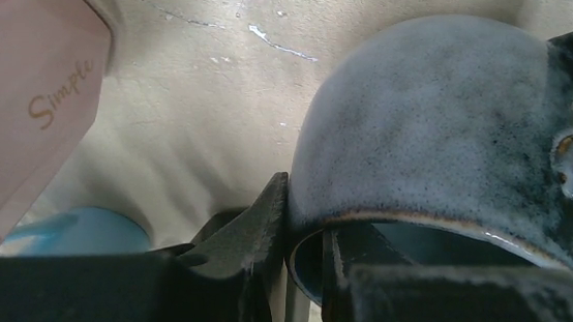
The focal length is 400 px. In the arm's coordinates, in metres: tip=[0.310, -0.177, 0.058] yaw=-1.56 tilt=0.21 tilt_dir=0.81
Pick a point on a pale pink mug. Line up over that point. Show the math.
Pale pink mug: at (42, 90)
Where the gripper would land: (328, 105)
Error right in the image ~ -0.082 m
Error up in the image ~ 0.039 m
Image right, in the arm's axes = (cos(yaw), sin(yaw)) = (cos(-1.56), sin(-1.56)) = (0.011, -1.000)
Image up, in the arm's axes = (-sin(yaw), cos(yaw)) = (1.000, 0.011)
Move = error right * image right + error up * image up = -0.082 * (0.011, -1.000) + 0.039 * (1.000, 0.011) = (0.038, 0.082) m
Target = tip + move = (0.310, -0.177) + (0.038, 0.082) = (0.348, -0.095) m
Distance to move = sqrt(0.038**2 + 0.082**2) = 0.090 m
Lined up before moving (within 0.02 m)? 0.090 >= 0.02, so no
